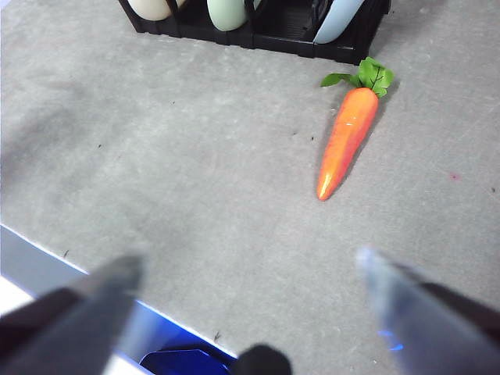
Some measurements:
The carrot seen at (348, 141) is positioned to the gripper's right.
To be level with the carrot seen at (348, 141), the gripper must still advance 264 mm.
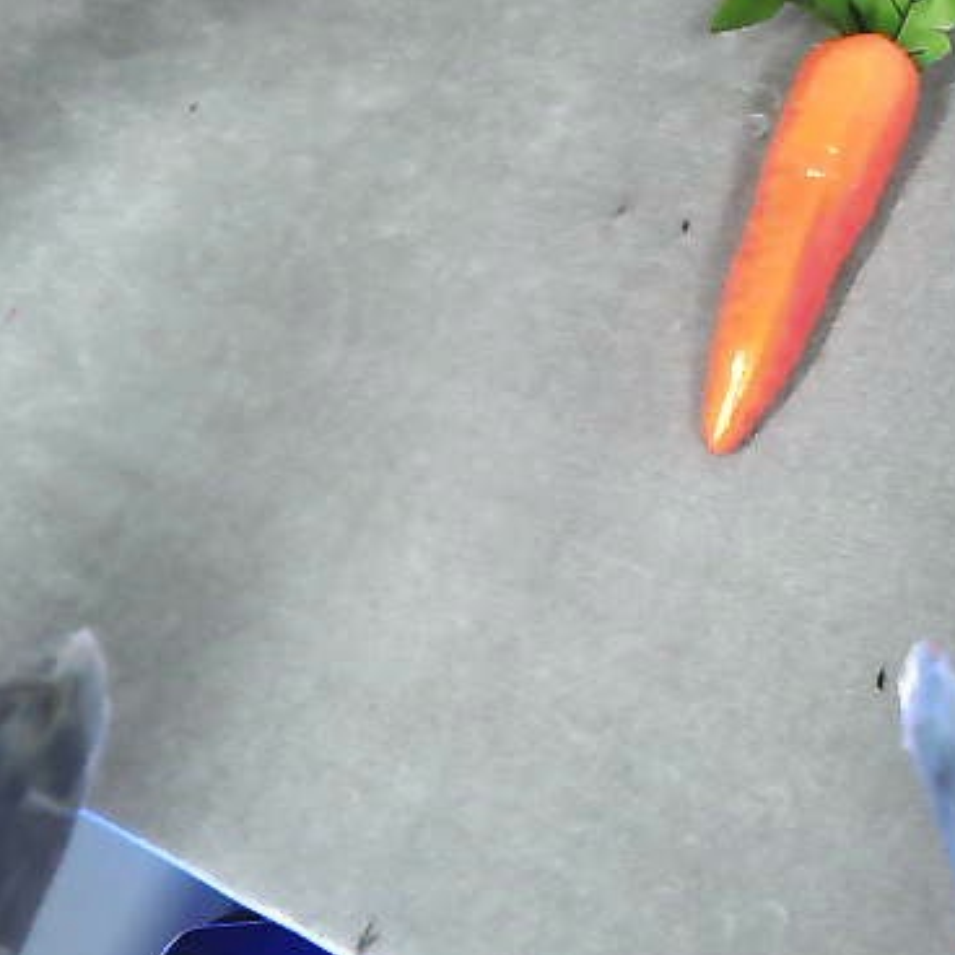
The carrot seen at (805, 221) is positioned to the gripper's right.
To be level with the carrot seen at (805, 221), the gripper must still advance 242 mm.
